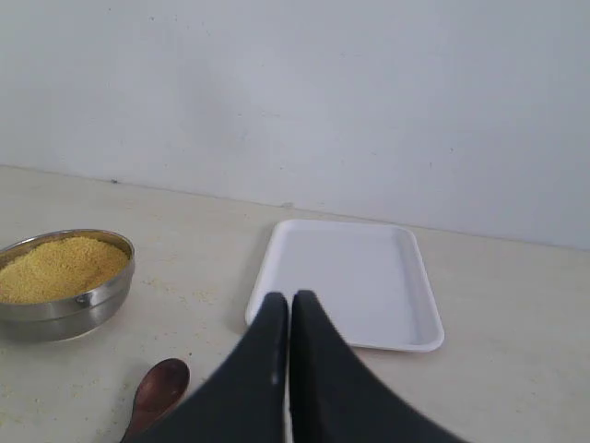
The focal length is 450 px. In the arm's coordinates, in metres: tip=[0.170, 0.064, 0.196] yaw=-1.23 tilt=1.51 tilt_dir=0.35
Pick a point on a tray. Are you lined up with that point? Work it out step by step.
Tray: pixel (345, 277)
Going straight down, the gripper lands: below the picture
Offset right in the picture ≈ 0.066 m
Offset up in the picture ≈ 0.368 m
Picture right, in the arm's axes = (cos(yaw), sin(yaw)) = (cos(-1.23), sin(-1.23)) = (0.334, -0.942)
Picture up, in the arm's axes = (-sin(yaw), cos(yaw)) = (0.942, 0.334)
Move = offset right × picture right + offset up × picture up = 0.066 × (0.334, -0.942) + 0.368 × (0.942, 0.334) = (0.369, 0.061) m
New position = tip + move = (0.170, 0.064) + (0.369, 0.061) = (0.539, 0.125) m
Length of the move = √(0.369² + 0.061²) = 0.374 m
Lined up (within 0.02 m)? 0.374 ≥ 0.02, so no
